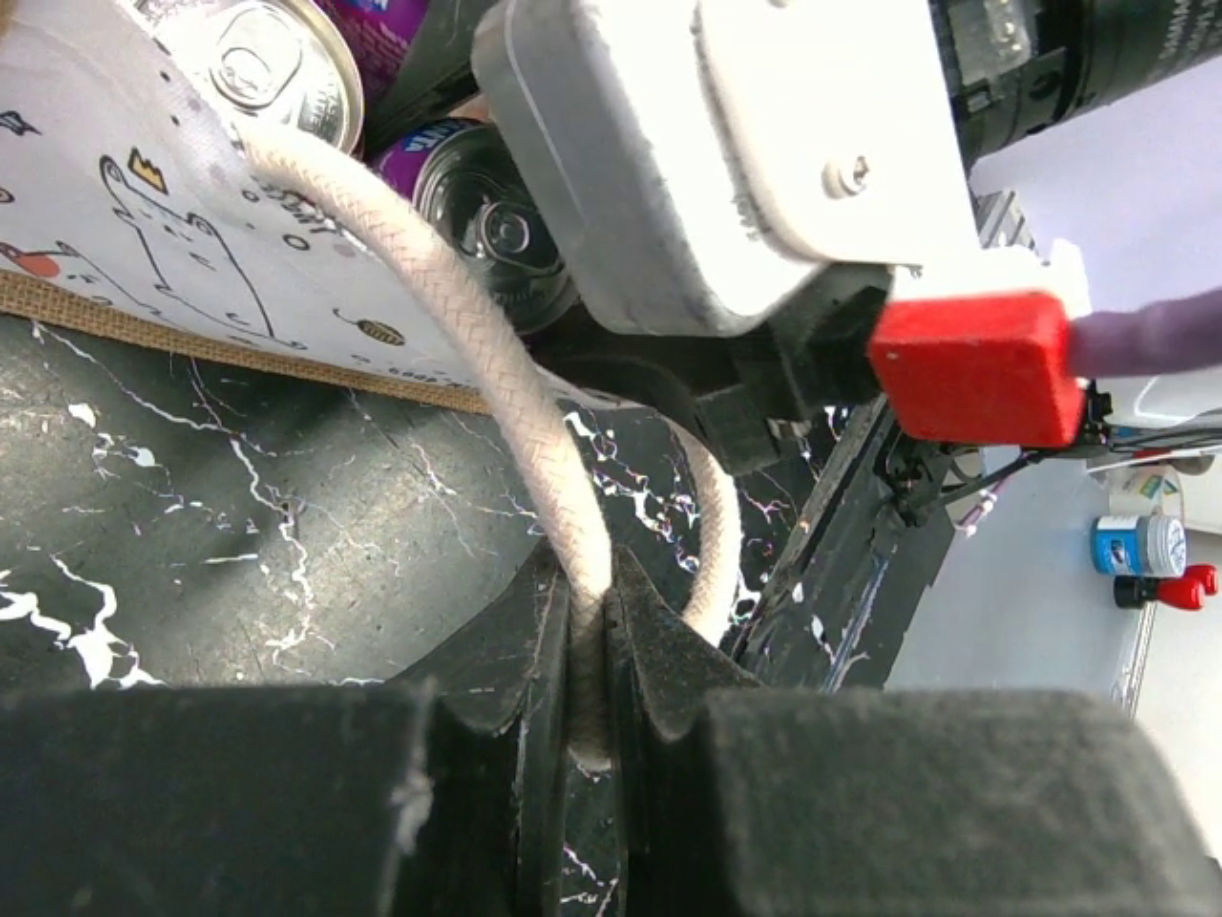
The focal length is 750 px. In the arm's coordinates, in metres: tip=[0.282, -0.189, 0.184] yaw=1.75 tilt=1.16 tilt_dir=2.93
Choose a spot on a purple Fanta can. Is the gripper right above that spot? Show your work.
Purple Fanta can: at (379, 29)
Spot straight below the gripper: (294, 560)
Error right in the image ≈ -0.025 m (as if seen from straight overhead; perspective puts the point's pixel right of the landing spot)
Error up in the image ≈ 0.137 m
Image right, in the arm's axes = (cos(yaw), sin(yaw)) = (cos(1.75), sin(1.75)) = (-0.178, 0.984)
Image up, in the arm's axes = (-sin(yaw), cos(yaw)) = (-0.984, -0.178)
Move = error right × image right + error up × image up = -0.025 × (-0.178, 0.984) + 0.137 × (-0.984, -0.178) = (-0.130, -0.049) m
New position = tip + move = (0.282, -0.189) + (-0.130, -0.049) = (0.152, -0.238) m
Distance to move = √((-0.130)² + (-0.049)²) = 0.139 m
Lined up (within 0.02 m)? 0.139 ≥ 0.02, so no
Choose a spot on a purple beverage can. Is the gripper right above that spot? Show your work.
Purple beverage can: at (451, 167)
Spot straight below the gripper: (294, 560)
Error right in the image ≈ -0.016 m (as if seen from straight overhead; perspective puts the point's pixel right of the landing spot)
Error up in the image ≈ 0.091 m
Image right, in the arm's axes = (cos(yaw), sin(yaw)) = (cos(1.75), sin(1.75)) = (-0.178, 0.984)
Image up, in the arm's axes = (-sin(yaw), cos(yaw)) = (-0.984, -0.178)
Move = error right × image right + error up × image up = -0.016 × (-0.178, 0.984) + 0.091 × (-0.984, -0.178) = (-0.087, -0.032) m
New position = tip + move = (0.282, -0.189) + (-0.087, -0.032) = (0.195, -0.221) m
Distance to move = √((-0.087)² + (-0.032)²) = 0.093 m
Lined up (within 0.02 m)? 0.093 ≥ 0.02, so no
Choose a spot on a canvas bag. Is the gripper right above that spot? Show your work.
Canvas bag: at (134, 209)
Spot straight below the gripper: (294, 560)
Error right in the image ≈ -0.076 m
Error up in the image ≈ 0.070 m
Image right, in the arm's axes = (cos(yaw), sin(yaw)) = (cos(1.75), sin(1.75)) = (-0.178, 0.984)
Image up, in the arm's axes = (-sin(yaw), cos(yaw)) = (-0.984, -0.178)
Move = error right × image right + error up × image up = -0.076 × (-0.178, 0.984) + 0.070 × (-0.984, -0.178) = (-0.055, -0.087) m
New position = tip + move = (0.282, -0.189) + (-0.055, -0.087) = (0.227, -0.276) m
Distance to move = √((-0.055)² + (-0.087)²) = 0.103 m
Lined up (within 0.02 m)? 0.103 ≥ 0.02, so no
